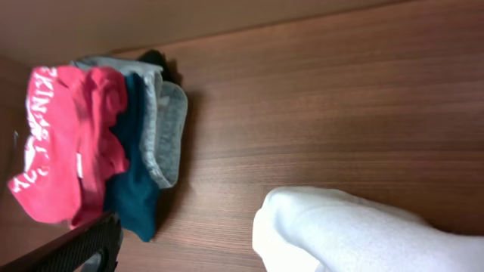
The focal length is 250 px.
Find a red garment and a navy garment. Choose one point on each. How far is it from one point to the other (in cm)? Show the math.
Red garment: at (76, 97), depth ≈ 32.7 cm
Navy garment: at (131, 188), depth ≈ 36.0 cm
Difference in the image plane ≈ 14.2 cm
Depth difference = 36.0 - 32.7 = 3.3 cm
Total distance = √(difference in the image plane² + depth difference²) = √(14.2² + 3.3²) = 14.6 cm
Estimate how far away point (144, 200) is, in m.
0.364
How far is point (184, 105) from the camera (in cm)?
43.6
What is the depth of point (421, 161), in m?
0.315
